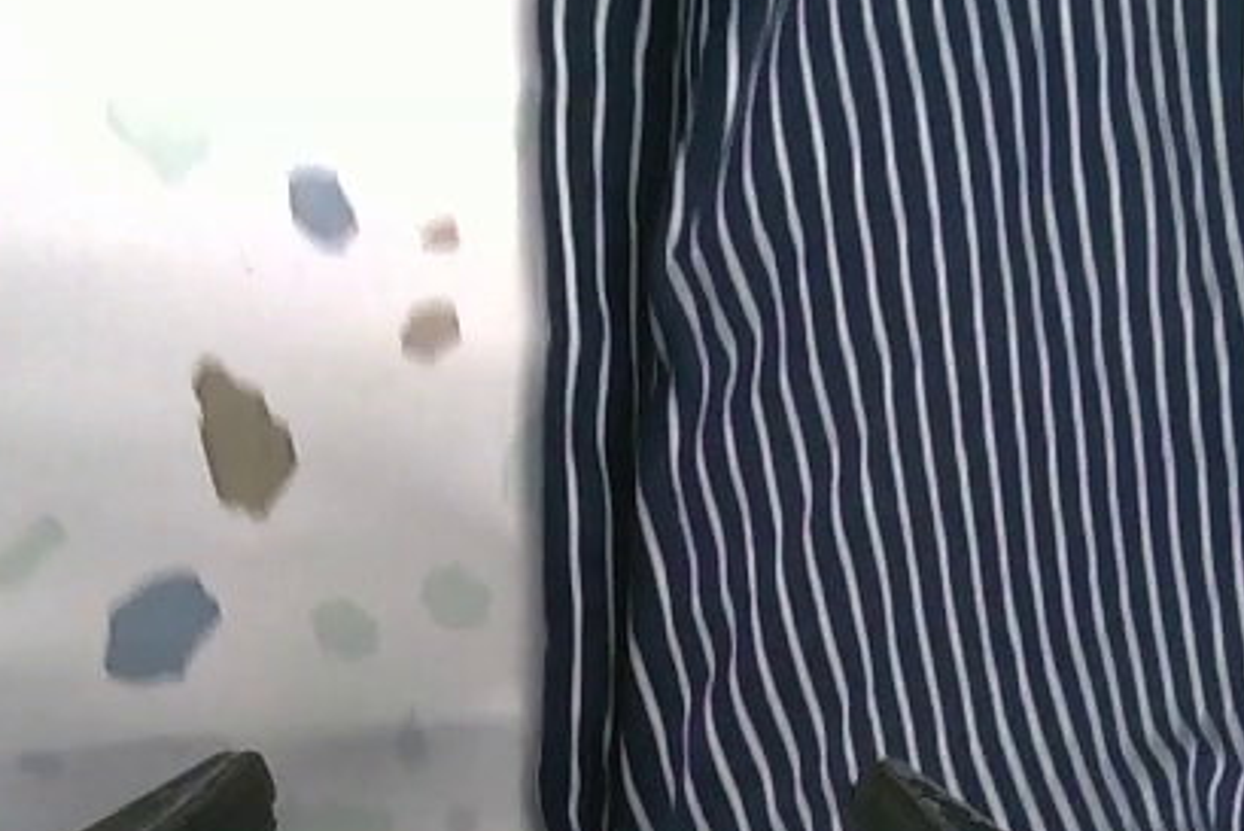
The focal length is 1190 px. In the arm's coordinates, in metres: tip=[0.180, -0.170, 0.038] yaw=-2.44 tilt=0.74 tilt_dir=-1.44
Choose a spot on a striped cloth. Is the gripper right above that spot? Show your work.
Striped cloth: at (993, 187)
Where the gripper would land: (475, 716)
Gap right in the picture ≈ 0.088 m
Gap up in the picture ≈ 0.078 m
Picture right, in the arm's axes = (cos(yaw), sin(yaw)) = (cos(-2.44), sin(-2.44)) = (-0.764, -0.645)
Picture up, in the arm's axes = (-sin(yaw), cos(yaw)) = (0.645, -0.764)
Move = gap right × picture right + gap up × picture up = 0.088 × (-0.764, -0.645) + 0.078 × (0.645, -0.764) = (-0.017, -0.116) m
Goal = tip + move = (0.180, -0.170) + (-0.017, -0.116) = (0.163, -0.286) m
Length of the move = √((-0.017)² + (-0.116)²) = 0.117 m
Lined up (within 0.02 m)? 0.117 ≥ 0.02, so no
